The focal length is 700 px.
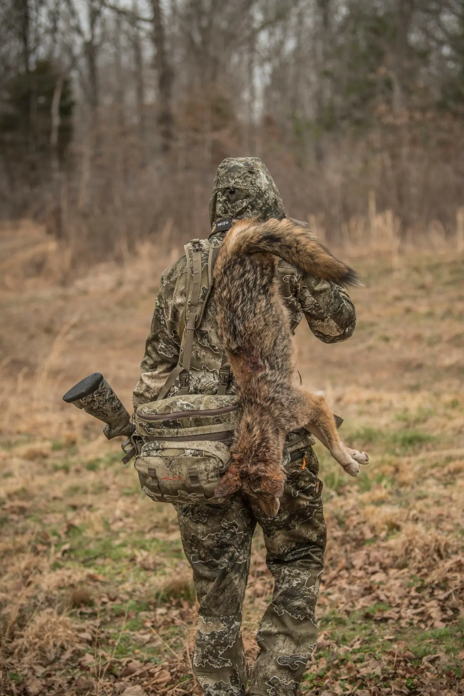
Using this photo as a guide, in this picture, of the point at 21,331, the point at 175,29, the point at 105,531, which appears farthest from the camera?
the point at 175,29

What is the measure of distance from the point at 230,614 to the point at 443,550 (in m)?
1.88

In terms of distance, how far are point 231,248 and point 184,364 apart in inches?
20.9

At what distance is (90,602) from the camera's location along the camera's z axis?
453 cm

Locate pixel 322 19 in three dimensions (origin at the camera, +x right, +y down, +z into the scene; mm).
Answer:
(3606, -13069, 28052)

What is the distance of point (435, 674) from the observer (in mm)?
3202

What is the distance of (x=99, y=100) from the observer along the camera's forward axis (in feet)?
102

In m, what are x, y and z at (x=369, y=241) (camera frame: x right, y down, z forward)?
(2.79, -2.15, 14.21)

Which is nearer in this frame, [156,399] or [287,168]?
[156,399]

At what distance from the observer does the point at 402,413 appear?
7.06m

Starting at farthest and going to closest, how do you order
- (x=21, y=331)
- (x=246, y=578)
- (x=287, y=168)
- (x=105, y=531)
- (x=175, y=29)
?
(x=175, y=29), (x=287, y=168), (x=21, y=331), (x=105, y=531), (x=246, y=578)

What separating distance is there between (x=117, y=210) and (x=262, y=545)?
45.8 feet

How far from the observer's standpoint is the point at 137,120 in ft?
86.6

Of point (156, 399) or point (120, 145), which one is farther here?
point (120, 145)

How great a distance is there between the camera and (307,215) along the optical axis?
15.8 meters

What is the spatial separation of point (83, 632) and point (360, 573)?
174cm

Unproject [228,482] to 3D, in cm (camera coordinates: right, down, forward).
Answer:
(-1, 50, 257)

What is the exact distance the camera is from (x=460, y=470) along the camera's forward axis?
5.41 meters

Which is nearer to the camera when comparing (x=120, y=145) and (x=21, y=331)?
(x=21, y=331)

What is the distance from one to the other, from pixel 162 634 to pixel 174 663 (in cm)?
35

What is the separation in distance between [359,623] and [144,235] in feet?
45.6

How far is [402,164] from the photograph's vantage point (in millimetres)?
15276

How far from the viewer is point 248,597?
4.36 m
